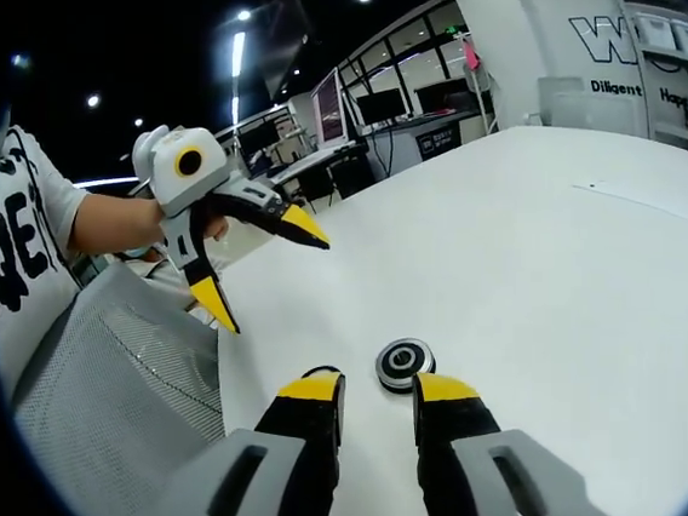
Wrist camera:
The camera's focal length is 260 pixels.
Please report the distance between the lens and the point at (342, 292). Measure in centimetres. Roughly 30.3 centimetres from the viewpoint.
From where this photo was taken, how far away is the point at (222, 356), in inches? Roughly 11.1 inches.
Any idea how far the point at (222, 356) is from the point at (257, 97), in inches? approx 203.4 inches
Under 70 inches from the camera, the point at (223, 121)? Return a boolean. false
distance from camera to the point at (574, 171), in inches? The camera is 12.6 inches from the point at (574, 171).
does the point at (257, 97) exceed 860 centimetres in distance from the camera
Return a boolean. false
